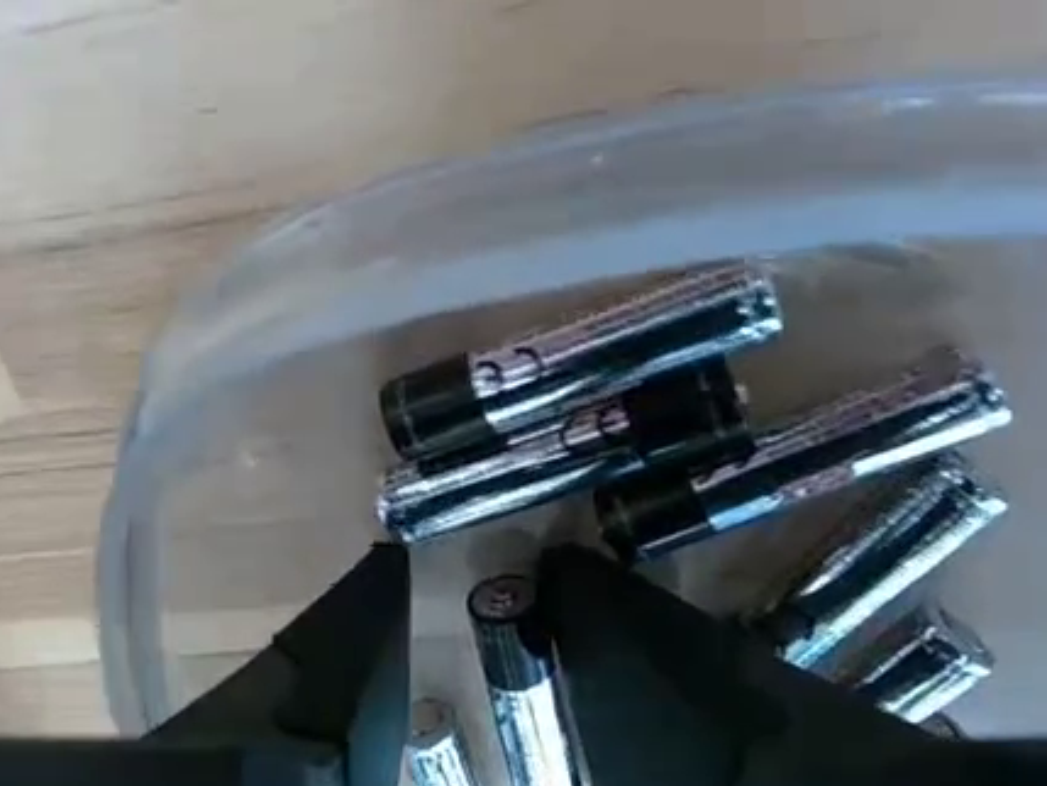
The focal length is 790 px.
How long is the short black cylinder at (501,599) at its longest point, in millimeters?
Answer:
15
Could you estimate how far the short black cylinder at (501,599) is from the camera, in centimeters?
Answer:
10.1
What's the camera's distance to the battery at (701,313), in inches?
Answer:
3.2
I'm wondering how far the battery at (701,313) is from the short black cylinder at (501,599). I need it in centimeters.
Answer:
4.3
